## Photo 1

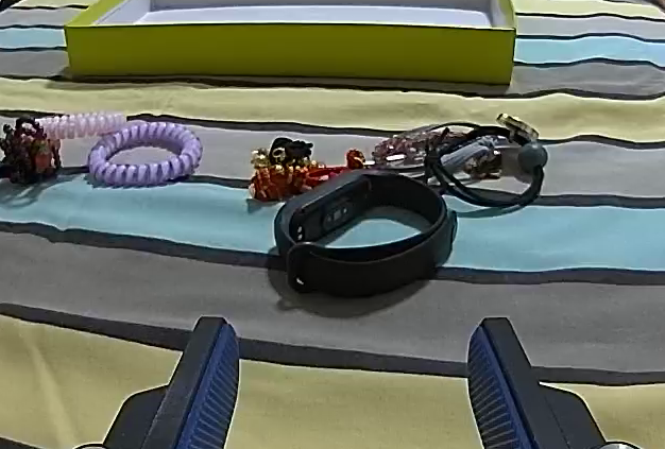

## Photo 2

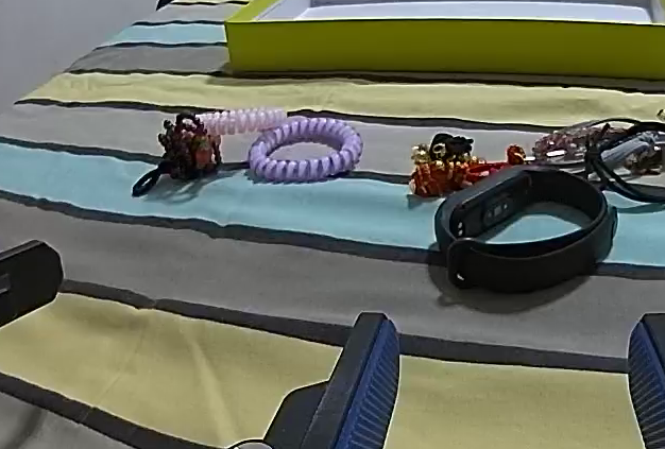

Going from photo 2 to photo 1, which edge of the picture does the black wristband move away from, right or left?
right
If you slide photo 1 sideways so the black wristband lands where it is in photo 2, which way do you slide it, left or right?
right
